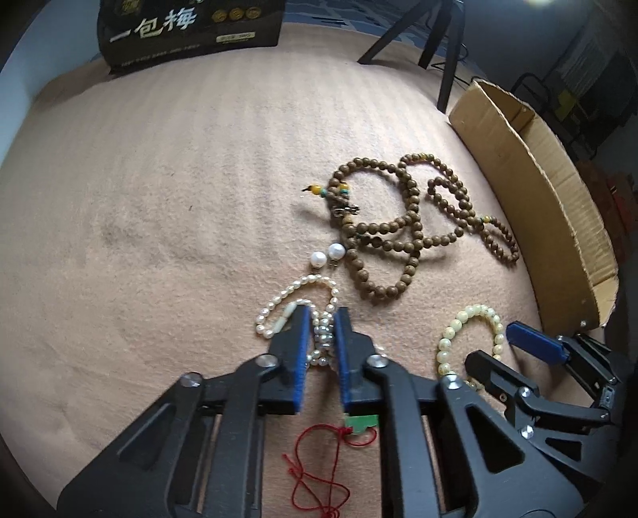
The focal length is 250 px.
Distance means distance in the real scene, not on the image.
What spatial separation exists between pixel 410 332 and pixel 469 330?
4.7 centimetres

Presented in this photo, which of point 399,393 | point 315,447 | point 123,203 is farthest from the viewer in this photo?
point 123,203

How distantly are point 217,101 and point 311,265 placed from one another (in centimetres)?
16.3

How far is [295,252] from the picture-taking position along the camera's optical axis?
0.431ft

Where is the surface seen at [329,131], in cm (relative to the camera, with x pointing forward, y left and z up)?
(17.2, -0.8, 9.1)

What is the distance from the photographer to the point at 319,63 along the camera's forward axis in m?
0.219

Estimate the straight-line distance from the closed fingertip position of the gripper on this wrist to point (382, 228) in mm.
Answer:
59

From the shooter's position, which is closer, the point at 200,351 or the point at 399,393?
the point at 399,393

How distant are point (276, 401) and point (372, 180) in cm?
14.4

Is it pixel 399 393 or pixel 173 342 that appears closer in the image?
pixel 399 393

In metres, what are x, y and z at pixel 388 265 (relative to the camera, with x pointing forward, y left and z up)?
(0.139, -0.040, -0.008)

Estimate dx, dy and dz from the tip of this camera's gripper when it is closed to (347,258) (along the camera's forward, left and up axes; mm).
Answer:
(4, -15, 31)

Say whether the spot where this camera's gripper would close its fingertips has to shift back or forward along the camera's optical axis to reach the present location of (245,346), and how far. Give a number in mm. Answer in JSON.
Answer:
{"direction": "back", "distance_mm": 22}

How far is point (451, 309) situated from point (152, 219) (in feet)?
0.631

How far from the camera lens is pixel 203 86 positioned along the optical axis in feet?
0.572

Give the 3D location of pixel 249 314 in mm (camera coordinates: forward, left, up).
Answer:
(115, 35, -31)

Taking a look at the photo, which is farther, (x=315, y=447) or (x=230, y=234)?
(x=230, y=234)

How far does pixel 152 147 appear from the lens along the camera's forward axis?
0.461 ft

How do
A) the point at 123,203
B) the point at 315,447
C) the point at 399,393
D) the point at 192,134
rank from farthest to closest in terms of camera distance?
the point at 192,134, the point at 123,203, the point at 315,447, the point at 399,393

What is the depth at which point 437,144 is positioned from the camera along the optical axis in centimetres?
19.5

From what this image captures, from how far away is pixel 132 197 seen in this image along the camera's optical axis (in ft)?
0.408

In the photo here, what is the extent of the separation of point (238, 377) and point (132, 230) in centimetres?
11.4

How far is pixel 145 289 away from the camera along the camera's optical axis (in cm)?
10.8

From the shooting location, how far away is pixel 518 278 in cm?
15.6

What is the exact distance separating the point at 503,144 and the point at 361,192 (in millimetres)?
143

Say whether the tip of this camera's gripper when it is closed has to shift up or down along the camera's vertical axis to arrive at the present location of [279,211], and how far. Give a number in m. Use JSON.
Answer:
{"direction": "up", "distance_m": 0.058}

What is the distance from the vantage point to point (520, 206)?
15.6cm
